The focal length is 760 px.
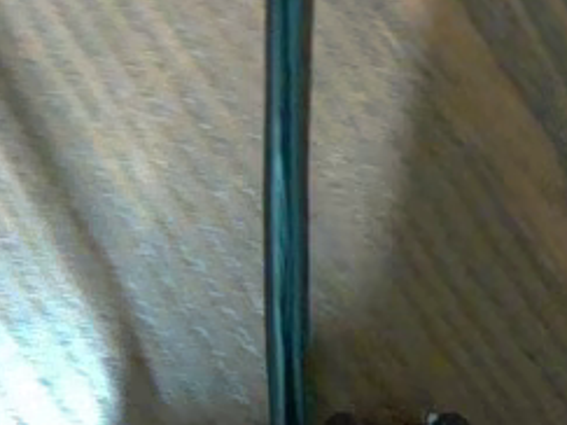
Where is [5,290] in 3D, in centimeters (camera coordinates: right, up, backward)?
(-3.4, -1.0, -10.1)

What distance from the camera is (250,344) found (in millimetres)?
102

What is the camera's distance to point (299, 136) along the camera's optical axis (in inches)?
4.12

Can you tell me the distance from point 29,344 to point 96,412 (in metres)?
0.012

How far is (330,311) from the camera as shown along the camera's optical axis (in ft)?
0.336

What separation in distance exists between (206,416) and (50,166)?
0.038m

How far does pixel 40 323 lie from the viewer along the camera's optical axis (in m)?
0.101

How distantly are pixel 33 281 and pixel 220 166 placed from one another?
0.090ft

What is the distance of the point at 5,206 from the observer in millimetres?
102

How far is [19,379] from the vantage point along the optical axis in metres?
0.100

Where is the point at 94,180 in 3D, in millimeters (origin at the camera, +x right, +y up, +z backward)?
(-24, 4, -103)

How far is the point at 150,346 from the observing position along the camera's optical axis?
0.101 m

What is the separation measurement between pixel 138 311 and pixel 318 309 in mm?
23

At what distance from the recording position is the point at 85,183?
0.338 feet

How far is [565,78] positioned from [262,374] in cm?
6.1

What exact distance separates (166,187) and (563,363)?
6.0 centimetres

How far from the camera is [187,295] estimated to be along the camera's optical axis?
0.102 m

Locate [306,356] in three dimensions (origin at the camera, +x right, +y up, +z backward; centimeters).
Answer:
(0.3, -1.9, -10.2)
